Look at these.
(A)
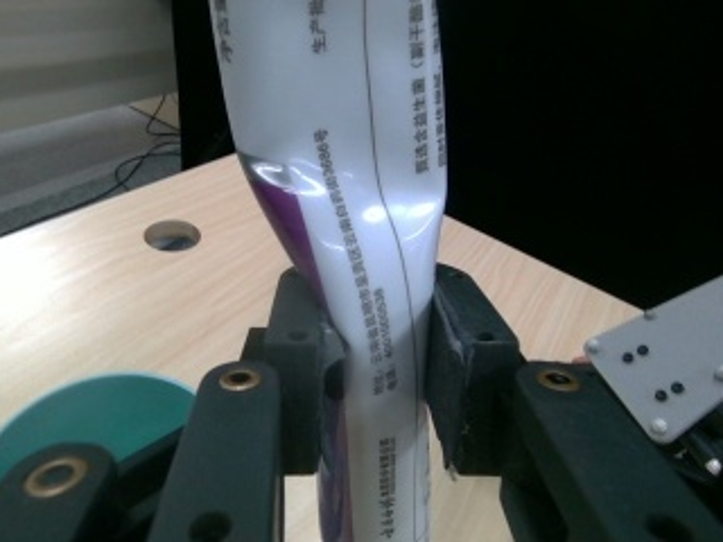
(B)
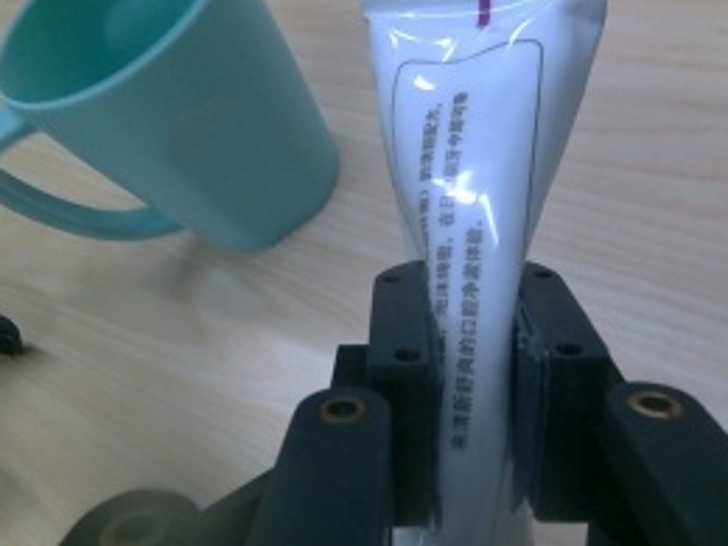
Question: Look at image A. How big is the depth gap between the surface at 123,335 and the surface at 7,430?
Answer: ~0.169 m.

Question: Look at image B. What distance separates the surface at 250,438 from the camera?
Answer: ~0.220 m.

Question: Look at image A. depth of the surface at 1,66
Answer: ~1.169 m.

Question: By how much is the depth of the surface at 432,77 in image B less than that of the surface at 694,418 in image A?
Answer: 0.119 m.

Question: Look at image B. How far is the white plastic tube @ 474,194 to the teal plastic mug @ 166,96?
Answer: ~0.128 m.

